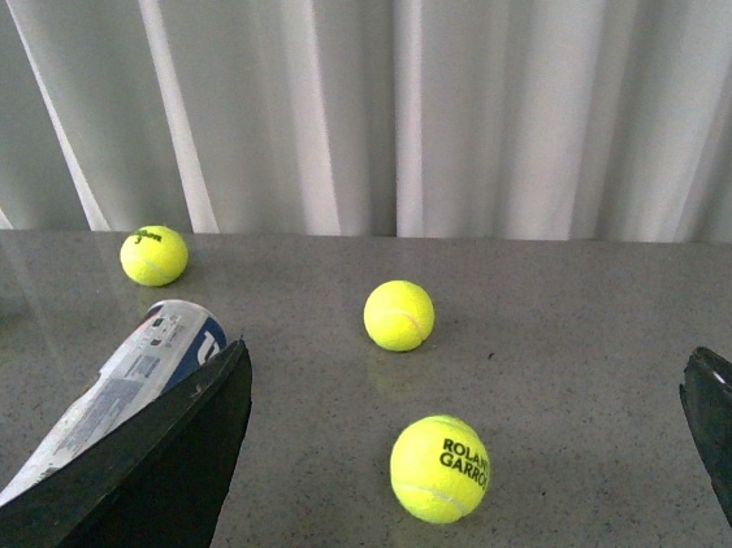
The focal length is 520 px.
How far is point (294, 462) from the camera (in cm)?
39.4
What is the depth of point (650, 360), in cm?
49.8
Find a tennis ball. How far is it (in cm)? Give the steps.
Pixel: (440, 466)
Edge pixels: (390, 469), (489, 469)
Span in pixels = 489 - 390 = 99 px
Physical span ≈ 6.5 cm
Distance from the camera = focal length × physical span / span in pixels = 520 × 6.5 / 99 = 34.1 cm
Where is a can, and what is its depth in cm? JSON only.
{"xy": [177, 336], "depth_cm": 40.1}
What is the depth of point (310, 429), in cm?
42.3
